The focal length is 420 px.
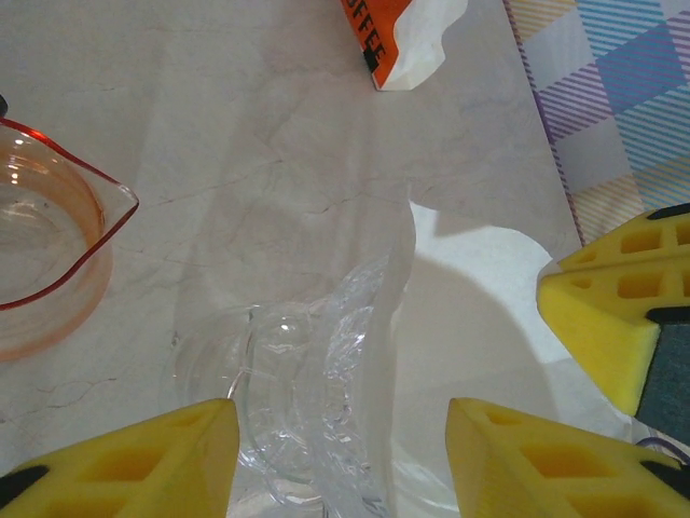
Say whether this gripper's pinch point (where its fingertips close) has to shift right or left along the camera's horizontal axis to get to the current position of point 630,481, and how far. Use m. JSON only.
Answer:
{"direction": "right", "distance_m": 0.040}

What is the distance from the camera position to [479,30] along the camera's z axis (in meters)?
0.584

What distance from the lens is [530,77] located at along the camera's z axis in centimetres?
67.4

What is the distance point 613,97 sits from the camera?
608mm

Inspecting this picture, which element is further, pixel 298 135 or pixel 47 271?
pixel 298 135

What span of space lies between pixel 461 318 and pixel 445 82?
0.432 meters

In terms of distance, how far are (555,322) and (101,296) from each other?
232 millimetres

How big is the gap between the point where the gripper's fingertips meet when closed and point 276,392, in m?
0.210

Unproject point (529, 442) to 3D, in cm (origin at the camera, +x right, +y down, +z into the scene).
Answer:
(3.2, 3.0, 6.9)

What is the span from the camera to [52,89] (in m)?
0.250

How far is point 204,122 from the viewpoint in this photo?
0.998 ft

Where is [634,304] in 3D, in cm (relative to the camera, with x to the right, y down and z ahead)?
(7.2, 1.1, 10.2)

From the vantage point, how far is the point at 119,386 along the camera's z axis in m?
0.236

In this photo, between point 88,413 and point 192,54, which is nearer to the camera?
point 88,413

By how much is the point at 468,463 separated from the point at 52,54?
0.311 m

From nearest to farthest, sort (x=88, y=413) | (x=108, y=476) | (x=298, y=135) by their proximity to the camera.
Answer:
(x=108, y=476) → (x=88, y=413) → (x=298, y=135)

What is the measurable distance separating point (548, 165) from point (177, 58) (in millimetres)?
526

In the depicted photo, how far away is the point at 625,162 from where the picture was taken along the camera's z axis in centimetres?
60.7

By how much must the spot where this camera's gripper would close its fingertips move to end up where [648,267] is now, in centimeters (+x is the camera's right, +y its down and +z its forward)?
(8.0, -3.3, 1.6)

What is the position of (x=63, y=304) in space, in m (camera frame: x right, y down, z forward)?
(-0.151, 0.024, 0.229)

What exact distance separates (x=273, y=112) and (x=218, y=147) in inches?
2.46

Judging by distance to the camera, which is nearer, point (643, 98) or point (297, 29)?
point (297, 29)

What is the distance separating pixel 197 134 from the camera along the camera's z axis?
0.299 metres

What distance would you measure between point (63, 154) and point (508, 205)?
46.6 cm

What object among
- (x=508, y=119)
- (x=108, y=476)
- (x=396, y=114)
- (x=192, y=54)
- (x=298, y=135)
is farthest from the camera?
(x=508, y=119)

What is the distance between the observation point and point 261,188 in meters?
0.320

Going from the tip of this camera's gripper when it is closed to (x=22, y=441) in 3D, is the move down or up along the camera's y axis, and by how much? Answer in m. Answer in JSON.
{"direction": "down", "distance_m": 0.054}
